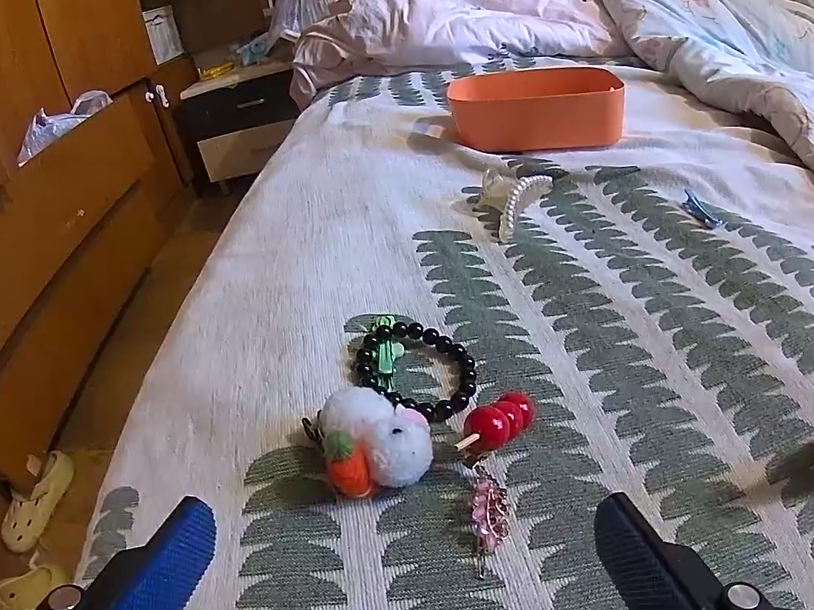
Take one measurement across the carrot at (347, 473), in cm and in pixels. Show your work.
True size ≈ 2.8 cm
Endpoints: (335, 432), (355, 498)
Size in the image = √((355 - 335)² + (498 - 432)²) = 69 px
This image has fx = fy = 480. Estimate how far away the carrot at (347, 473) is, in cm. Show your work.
Distance = focal length × true size / size in the image = 480 × 2.8 / 69 = 19.5 cm
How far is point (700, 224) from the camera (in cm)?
31.7
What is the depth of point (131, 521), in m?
0.224
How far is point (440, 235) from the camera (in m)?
0.359
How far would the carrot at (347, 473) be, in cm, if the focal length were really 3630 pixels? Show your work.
Distance = focal length × true size / size in the image = 3630 × 2.8 / 69 = 147.3 cm
